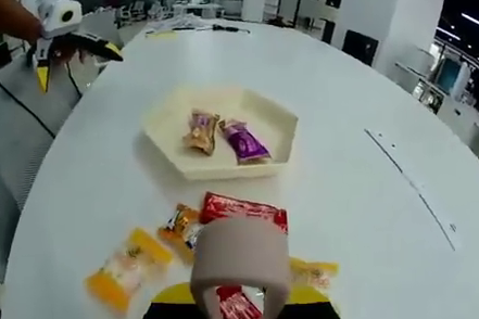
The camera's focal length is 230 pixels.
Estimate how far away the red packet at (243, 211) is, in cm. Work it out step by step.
Physical size ≈ 8.4 cm
Endpoints: (203, 207), (286, 217)
Apparent size = √((286 - 203)² + (217 - 207)²) = 84 px
Distance from the camera = focal length · physical size / apparent size = 230 · 8.4 / 84 = 23.0 cm
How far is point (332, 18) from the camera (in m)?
2.787
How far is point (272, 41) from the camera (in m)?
0.946
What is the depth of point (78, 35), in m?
0.293
